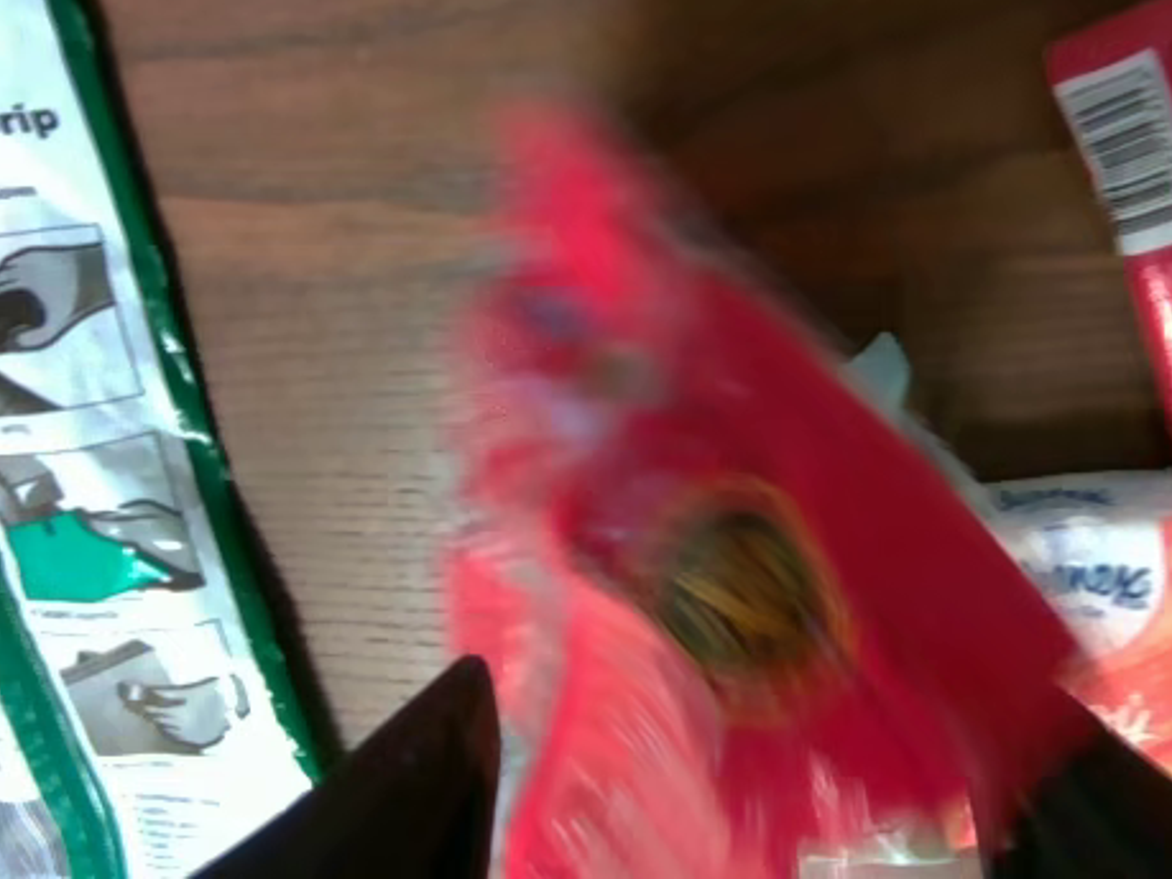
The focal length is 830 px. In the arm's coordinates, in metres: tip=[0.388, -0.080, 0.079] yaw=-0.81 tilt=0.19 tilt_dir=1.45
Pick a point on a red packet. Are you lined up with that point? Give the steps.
Red packet: at (1160, 77)
Going straight down, the gripper lands at: (758, 464)
Error right in the image ≈ 0.069 m
Error up in the image ≈ 0.077 m
Image right, in the arm's axes = (cos(yaw), sin(yaw)) = (cos(-0.81), sin(-0.81)) = (0.689, -0.724)
Image up, in the arm's axes = (-sin(yaw), cos(yaw)) = (0.724, 0.689)
Move = error right × image right + error up × image up = 0.069 × (0.689, -0.724) + 0.077 × (0.724, 0.689) = (0.103, 0.003) m
Goal = tip + move = (0.388, -0.080) + (0.103, 0.003) = (0.491, -0.077) m
Distance to move = √(0.103² + 0.003²) = 0.103 m
Lined up (within 0.02 m)? 0.103 ≥ 0.02, so no
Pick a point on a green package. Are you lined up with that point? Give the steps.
Green package: at (105, 739)
Going straight down, the gripper lands at: (758, 464)
Error right in the image ≈ -0.167 m
Error up in the image ≈ -0.083 m
Image right, in the arm's axes = (cos(yaw), sin(yaw)) = (cos(-0.81), sin(-0.81)) = (0.689, -0.724)
Image up, in the arm's axes = (-sin(yaw), cos(yaw)) = (0.724, 0.689)
Move = error right × image right + error up × image up = -0.167 × (0.689, -0.724) + (-0.083) × (0.724, 0.689) = (-0.175, 0.064) m
Goal = tip + move = (0.388, -0.080) + (-0.175, 0.064) = (0.213, -0.016) m
Distance to move = √((-0.175)² + 0.064²) = 0.186 m
Lined up (within 0.02 m)? 0.186 ≥ 0.02, so no
